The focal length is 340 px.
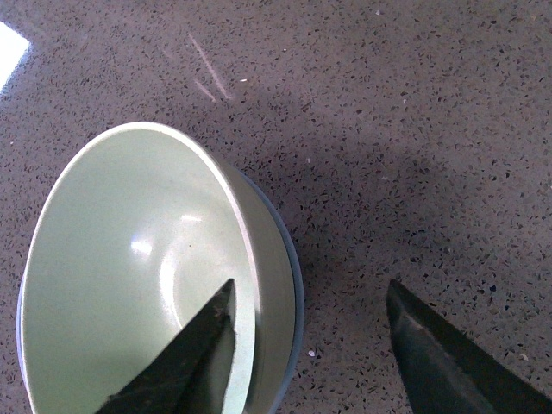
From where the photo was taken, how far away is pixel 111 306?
0.176 metres

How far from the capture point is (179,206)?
0.181 meters

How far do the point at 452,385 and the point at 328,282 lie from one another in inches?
4.34

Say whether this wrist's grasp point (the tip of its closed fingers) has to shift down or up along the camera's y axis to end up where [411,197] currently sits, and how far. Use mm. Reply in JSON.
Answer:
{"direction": "up", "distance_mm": 30}

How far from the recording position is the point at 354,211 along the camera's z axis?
18.2cm

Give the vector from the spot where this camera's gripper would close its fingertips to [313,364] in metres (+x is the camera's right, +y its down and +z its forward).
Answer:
(0.011, 0.055, 0.072)

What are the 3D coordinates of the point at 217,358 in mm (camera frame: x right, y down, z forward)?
(-13, 33, 78)

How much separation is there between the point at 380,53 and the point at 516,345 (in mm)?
163

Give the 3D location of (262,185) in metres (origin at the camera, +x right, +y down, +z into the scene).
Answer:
(-0.008, -0.015, 0.198)

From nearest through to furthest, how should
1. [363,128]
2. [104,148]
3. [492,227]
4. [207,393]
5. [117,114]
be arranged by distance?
[207,393] < [104,148] < [492,227] < [363,128] < [117,114]

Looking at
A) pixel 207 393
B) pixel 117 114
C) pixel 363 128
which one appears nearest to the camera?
pixel 207 393

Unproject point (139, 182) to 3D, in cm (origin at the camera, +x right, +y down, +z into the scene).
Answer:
(-6.5, -1.4, 16.3)

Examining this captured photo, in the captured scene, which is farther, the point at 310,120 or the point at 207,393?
the point at 310,120

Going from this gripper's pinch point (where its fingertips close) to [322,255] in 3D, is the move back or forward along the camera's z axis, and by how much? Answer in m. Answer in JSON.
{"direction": "forward", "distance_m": 0.081}

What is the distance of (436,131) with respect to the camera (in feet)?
0.583

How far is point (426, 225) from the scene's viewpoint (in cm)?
17.0

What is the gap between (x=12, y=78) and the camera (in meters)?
0.279

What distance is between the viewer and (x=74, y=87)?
25.6 centimetres

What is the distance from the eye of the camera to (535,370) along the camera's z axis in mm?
147

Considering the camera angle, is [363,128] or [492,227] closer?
[492,227]

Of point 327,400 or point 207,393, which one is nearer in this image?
point 207,393

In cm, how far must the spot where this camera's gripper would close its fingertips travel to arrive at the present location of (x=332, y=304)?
8.2

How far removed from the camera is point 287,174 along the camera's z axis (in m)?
0.196

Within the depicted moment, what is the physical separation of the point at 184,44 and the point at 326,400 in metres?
0.236

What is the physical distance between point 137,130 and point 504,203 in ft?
0.544

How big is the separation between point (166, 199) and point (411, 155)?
0.425ft

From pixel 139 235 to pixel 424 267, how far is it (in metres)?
0.147
